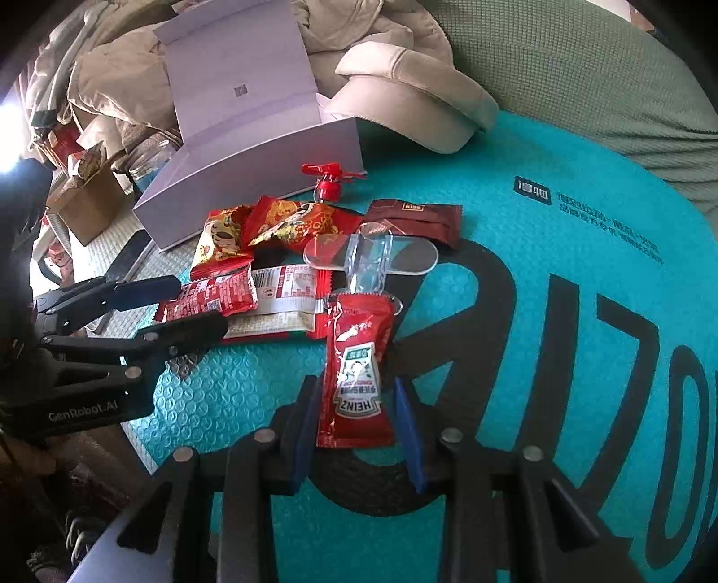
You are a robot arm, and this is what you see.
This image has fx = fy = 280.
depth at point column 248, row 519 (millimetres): 44
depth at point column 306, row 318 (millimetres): 148
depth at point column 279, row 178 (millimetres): 214
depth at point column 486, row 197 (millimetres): 199
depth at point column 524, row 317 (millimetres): 136
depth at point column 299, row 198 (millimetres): 228
